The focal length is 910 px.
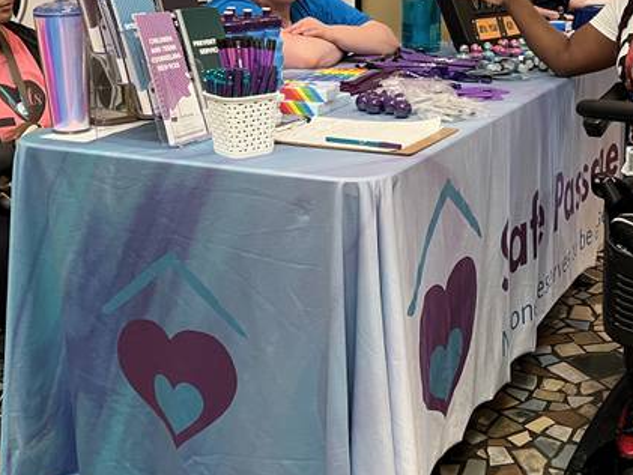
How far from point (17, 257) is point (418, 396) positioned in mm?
806

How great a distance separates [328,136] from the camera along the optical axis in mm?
1706

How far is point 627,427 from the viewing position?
1789 millimetres

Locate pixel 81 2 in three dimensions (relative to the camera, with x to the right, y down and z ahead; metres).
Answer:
(-0.44, -0.44, 1.72)

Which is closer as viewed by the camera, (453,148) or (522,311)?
(453,148)

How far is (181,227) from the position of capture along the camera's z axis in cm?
164

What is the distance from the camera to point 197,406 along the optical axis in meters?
1.74

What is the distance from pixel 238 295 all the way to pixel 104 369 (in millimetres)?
377

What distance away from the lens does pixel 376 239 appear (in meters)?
1.46

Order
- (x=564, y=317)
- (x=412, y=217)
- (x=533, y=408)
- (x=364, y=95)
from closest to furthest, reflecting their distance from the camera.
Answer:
(x=412, y=217), (x=364, y=95), (x=533, y=408), (x=564, y=317)

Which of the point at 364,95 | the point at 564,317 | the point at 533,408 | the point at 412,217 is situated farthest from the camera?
the point at 564,317

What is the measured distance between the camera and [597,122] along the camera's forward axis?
79.6 inches

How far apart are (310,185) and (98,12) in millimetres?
582

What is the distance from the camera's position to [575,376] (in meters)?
2.50

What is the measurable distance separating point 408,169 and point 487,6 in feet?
4.57

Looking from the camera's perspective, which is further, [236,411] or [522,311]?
[522,311]

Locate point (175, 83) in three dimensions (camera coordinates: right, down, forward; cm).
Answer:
(-26, -28, 168)

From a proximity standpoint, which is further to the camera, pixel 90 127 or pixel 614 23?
pixel 614 23

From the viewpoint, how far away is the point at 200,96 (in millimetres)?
1755

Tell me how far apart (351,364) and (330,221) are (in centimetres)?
24

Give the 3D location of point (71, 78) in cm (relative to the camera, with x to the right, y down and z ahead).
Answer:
(-47, -30, 177)

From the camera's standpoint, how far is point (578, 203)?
109 inches

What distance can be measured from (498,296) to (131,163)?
3.11 ft
